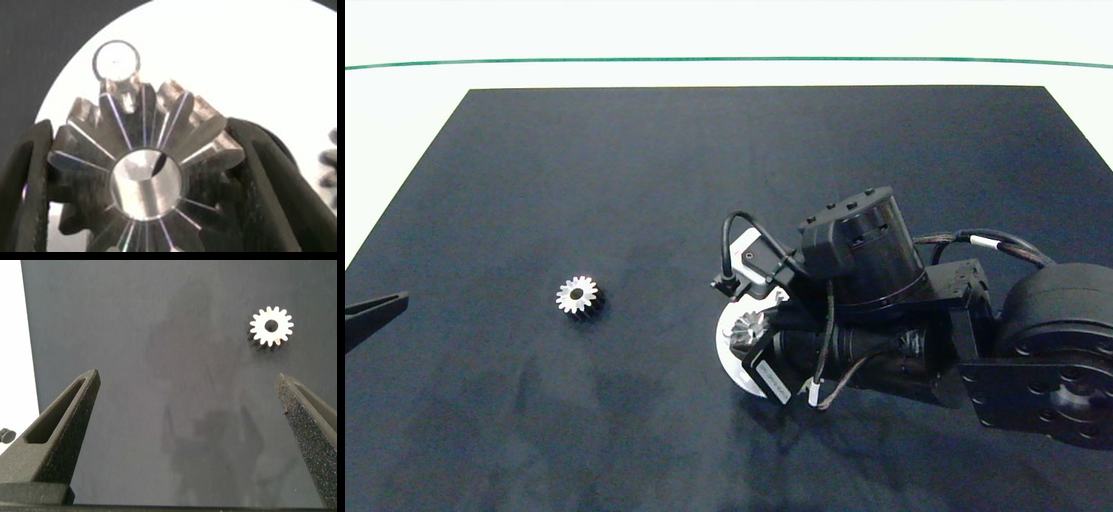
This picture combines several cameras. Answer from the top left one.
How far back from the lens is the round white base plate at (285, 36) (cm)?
Its depth is about 17.6cm.
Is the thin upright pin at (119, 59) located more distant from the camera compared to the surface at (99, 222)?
yes
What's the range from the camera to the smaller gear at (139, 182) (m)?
0.109m or so.
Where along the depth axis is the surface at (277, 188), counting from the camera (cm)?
Depth: 10.4cm.
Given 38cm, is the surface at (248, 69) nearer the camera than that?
yes
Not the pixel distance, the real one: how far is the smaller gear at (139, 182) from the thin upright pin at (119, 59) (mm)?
Just about 66mm.
